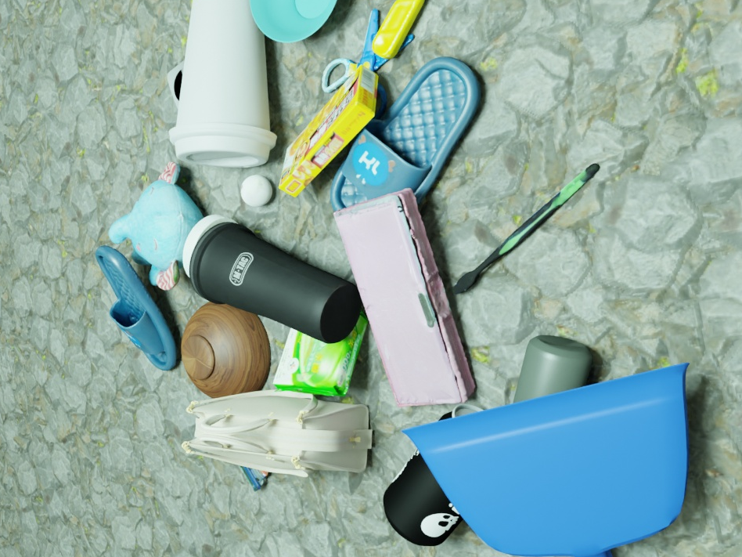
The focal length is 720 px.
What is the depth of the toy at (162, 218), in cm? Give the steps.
Edge pixels: (179, 166), (110, 240)
Real size: about 14.3 cm
Size in pixels = sqrt((179 - 110)^2 + (240 - 166)^2) = 101 px
Distance from the camera = focal length * real size / size in pixels = 720 * 14.3 / 101 = 101.9 cm
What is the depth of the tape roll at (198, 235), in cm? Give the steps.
Edge pixels: (232, 218), (185, 273)
Real size: about 9.4 cm
Size in pixels = sqrt((232 - 185)^2 + (273 - 218)^2) = 72 px
Distance from the camera = focal length * real size / size in pixels = 720 * 9.4 / 72 = 94.0 cm
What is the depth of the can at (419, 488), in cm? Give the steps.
Edge pixels: (482, 408), (391, 527)
Real size: about 15.6 cm
Size in pixels = sqrt((482 - 391)^2 + (527 - 408)^2) = 150 px
Distance from the camera = focal length * real size / size in pixels = 720 * 15.6 / 150 = 74.9 cm
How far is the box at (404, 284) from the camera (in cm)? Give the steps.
Edge pixels: (372, 200), (438, 404)
Real size: about 22.9 cm
Size in pixels = sqrt((438 - 372)^2 + (404 - 200)^2) = 214 px
Distance from the camera = focal length * real size / size in pixels = 720 * 22.9 / 214 = 77.0 cm
